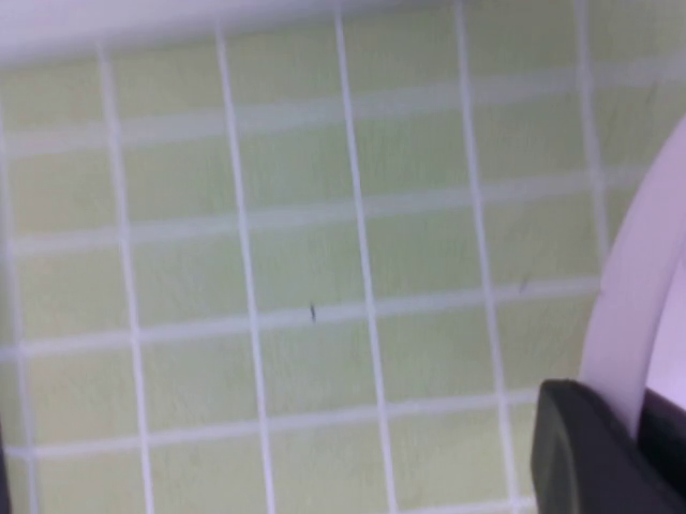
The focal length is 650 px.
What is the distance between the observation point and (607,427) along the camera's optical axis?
9.1 cm

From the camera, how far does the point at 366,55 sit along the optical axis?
0.30 metres

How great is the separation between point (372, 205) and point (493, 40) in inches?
3.72

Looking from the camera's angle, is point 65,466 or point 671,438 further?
point 65,466

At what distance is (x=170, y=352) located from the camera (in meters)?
0.29

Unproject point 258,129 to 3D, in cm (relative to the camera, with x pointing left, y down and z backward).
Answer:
(3.8, -6.5, -30.7)

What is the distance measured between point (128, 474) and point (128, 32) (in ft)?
0.68

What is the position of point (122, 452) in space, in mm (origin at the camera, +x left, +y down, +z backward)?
(96, 83, -290)

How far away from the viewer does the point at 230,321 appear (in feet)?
0.96

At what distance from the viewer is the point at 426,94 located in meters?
0.30

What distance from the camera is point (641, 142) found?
0.29 metres

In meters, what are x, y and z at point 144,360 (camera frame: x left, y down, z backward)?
(0.088, 0.043, -0.294)

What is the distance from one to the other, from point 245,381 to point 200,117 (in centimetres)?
12.5

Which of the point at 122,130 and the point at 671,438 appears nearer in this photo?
the point at 671,438

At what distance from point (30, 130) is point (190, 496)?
0.608 ft

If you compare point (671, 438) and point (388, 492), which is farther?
point (388, 492)

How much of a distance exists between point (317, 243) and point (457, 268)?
6.4 cm

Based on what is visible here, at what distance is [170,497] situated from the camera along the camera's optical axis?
288 mm

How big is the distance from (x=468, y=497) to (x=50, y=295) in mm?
208

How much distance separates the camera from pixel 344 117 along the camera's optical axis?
1.005 ft

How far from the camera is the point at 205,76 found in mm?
308
